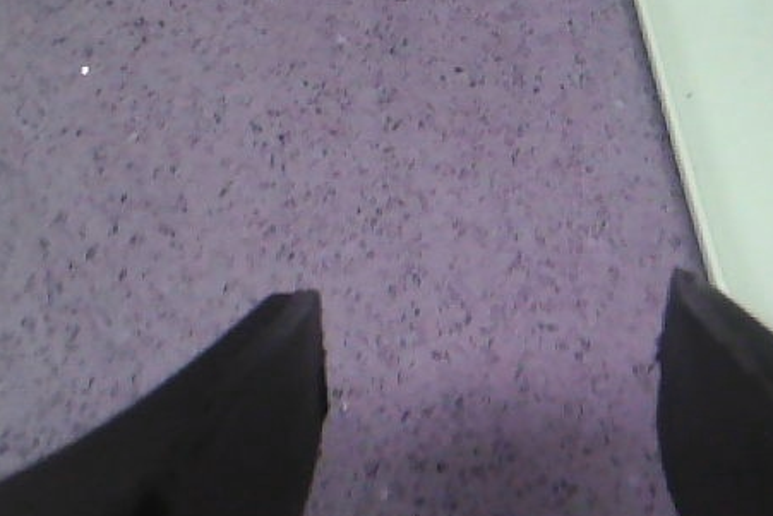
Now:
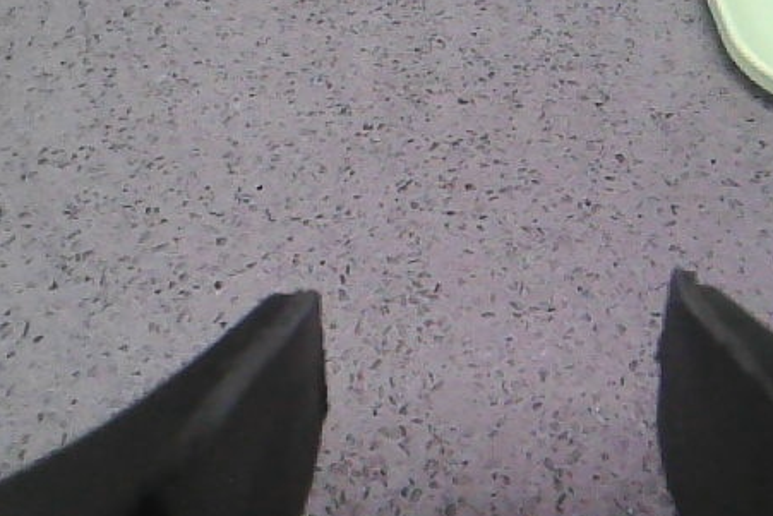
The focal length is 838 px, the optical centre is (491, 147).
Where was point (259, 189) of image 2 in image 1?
hidden
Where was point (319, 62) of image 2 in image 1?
hidden
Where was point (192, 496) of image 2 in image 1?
on the gripper
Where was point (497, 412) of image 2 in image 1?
out of view
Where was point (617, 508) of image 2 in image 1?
out of view
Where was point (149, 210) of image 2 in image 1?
out of view
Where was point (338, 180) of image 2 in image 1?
hidden
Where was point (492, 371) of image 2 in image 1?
out of view
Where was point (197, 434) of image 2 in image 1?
on the gripper
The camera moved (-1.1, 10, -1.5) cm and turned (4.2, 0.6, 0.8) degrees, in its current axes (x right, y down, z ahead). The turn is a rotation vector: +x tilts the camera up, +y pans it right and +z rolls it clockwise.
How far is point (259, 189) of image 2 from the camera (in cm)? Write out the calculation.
Same point in image 1: hidden, so can't triangulate
Depth by eye ≈ 24.2 cm
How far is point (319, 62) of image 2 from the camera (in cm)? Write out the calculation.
Same point in image 1: hidden, so can't triangulate
Depth by eye ≈ 27.5 cm
